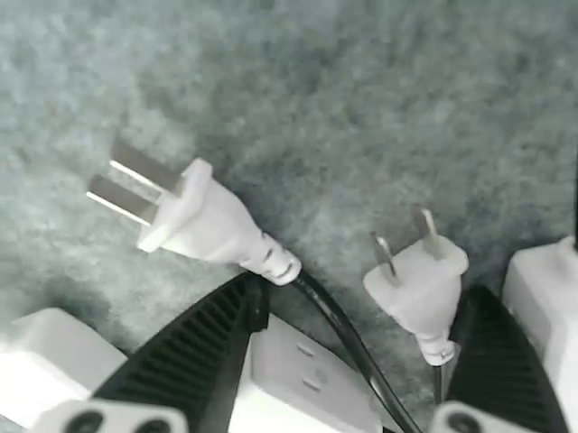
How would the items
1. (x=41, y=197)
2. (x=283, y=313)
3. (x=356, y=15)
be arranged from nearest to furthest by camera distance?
(x=356, y=15) < (x=41, y=197) < (x=283, y=313)

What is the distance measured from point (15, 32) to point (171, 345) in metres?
0.073

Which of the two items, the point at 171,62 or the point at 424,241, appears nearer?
the point at 171,62

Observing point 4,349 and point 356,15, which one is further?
point 4,349

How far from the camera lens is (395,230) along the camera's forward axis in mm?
107

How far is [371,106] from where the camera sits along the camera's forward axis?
3.50 inches

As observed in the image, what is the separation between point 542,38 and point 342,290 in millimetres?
78

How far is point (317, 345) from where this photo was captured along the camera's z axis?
0.421 ft

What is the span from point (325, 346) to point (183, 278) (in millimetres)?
51

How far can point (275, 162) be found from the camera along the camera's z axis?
97 mm

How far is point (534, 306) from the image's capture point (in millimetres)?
98

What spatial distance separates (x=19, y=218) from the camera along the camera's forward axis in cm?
10.7

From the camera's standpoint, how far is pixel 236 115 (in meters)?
0.091

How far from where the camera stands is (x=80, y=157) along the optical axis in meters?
0.097

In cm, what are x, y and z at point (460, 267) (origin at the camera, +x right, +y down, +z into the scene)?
(3.9, 1.2, 9.9)

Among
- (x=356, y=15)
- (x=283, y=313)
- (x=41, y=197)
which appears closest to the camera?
(x=356, y=15)

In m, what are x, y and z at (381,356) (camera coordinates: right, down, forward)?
(0.028, 0.047, 0.136)

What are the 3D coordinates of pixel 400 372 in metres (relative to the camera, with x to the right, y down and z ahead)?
(0.035, 0.053, 0.140)

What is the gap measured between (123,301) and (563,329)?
116mm

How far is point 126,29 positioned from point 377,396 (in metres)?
0.122

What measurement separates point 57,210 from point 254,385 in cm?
6.7

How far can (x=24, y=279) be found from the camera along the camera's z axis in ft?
0.390
